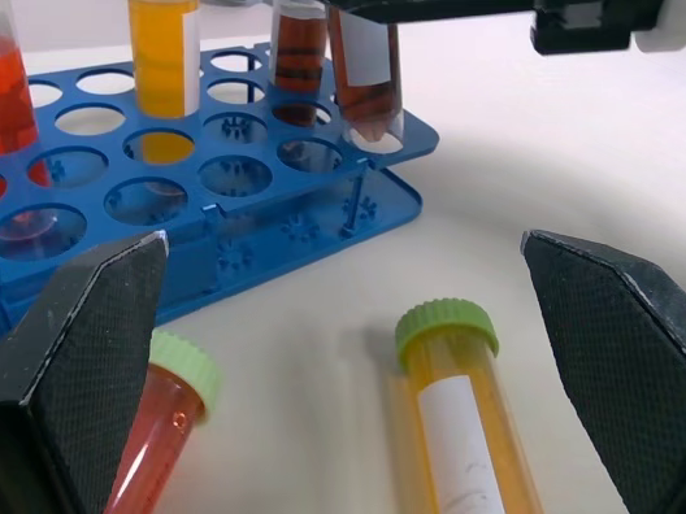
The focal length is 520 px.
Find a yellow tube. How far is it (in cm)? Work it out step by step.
Pixel: (447, 342)
Opposite edges: (421, 424), (505, 402)
Size in pixels = sqrt((505 - 421)^2 + (424 - 402)^2) = 87 px
Real size ≈ 2.6 cm
Distance from the camera = focal length * real size / size in pixels = 520 * 2.6 / 87 = 15.5 cm
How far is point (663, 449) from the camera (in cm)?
6.3
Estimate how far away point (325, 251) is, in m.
0.233
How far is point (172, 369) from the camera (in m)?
0.145
